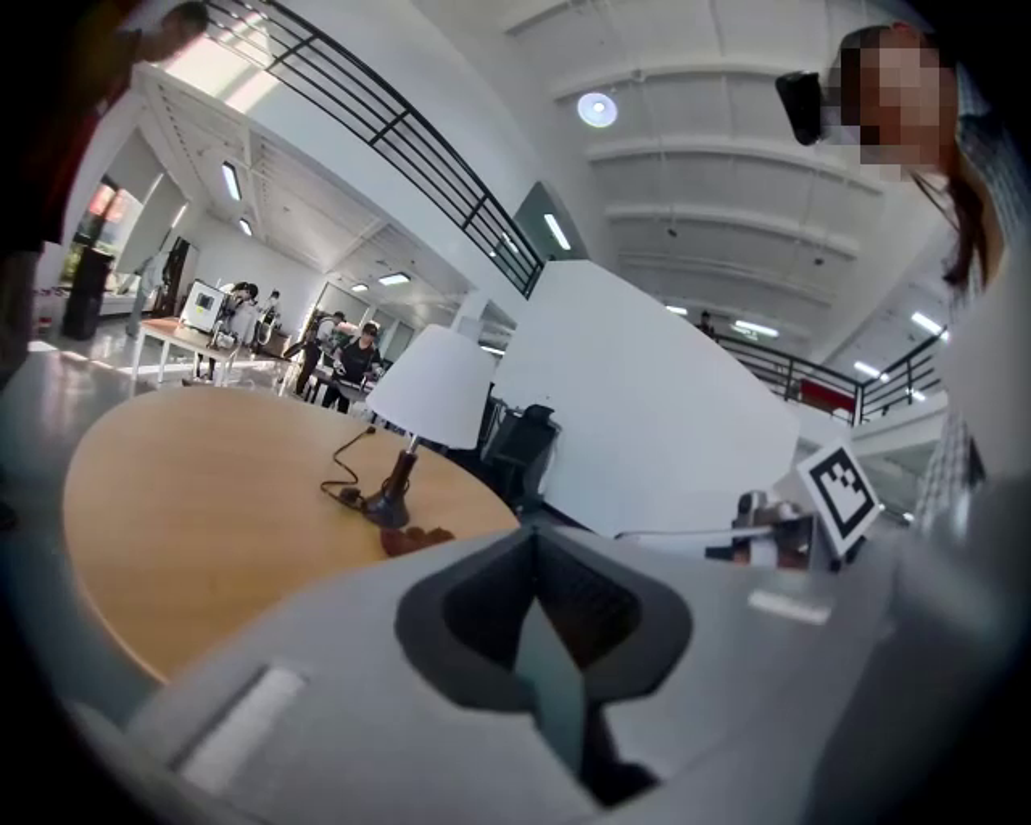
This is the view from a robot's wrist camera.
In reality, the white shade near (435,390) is 0.16 m wide.
